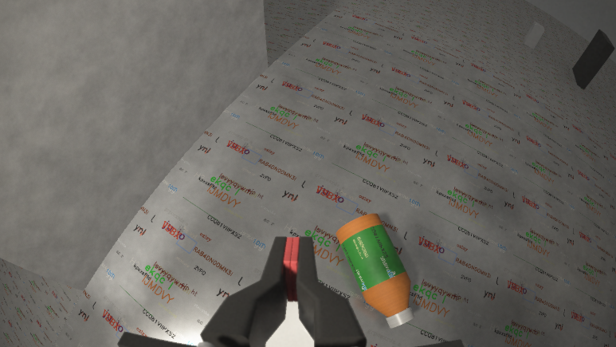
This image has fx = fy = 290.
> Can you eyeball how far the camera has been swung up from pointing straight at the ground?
31°
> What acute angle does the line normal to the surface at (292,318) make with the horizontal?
52°
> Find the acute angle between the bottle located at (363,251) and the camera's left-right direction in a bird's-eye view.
69°
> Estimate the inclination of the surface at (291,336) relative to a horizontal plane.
0°
